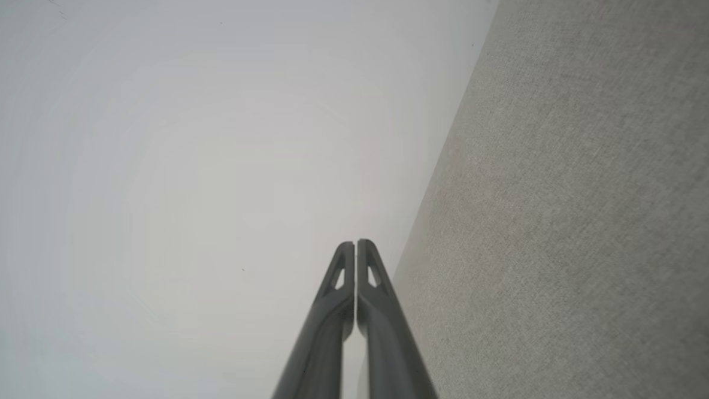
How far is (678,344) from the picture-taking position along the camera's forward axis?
11.5cm

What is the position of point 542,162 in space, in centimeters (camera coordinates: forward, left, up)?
(20.2, -12.8, 2.5)

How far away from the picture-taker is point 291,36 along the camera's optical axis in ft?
1.51

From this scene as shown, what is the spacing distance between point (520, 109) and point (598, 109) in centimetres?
7.5

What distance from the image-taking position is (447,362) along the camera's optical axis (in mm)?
276

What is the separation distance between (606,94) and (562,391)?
167 millimetres

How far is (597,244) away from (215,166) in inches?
21.34

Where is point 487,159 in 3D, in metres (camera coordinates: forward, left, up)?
(0.272, -0.122, 0.037)

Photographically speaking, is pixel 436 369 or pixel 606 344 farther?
pixel 436 369

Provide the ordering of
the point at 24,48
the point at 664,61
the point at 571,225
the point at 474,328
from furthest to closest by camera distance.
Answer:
1. the point at 24,48
2. the point at 474,328
3. the point at 571,225
4. the point at 664,61

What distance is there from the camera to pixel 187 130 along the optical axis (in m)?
0.50

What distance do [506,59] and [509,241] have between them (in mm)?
174

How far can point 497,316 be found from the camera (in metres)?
0.22

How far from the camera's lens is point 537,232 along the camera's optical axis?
0.20 meters

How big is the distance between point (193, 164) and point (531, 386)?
55.8 cm

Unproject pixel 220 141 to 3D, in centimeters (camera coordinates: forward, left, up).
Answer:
(51.6, 23.5, 10.2)

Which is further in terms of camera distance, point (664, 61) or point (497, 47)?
point (497, 47)

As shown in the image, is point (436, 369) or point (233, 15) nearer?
point (436, 369)

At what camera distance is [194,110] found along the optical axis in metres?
0.49

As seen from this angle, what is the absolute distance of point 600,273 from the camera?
0.15 metres

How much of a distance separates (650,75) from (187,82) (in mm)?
548

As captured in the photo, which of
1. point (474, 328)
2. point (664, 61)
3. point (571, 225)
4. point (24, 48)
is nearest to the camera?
point (664, 61)

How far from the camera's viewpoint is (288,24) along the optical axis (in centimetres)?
45.5
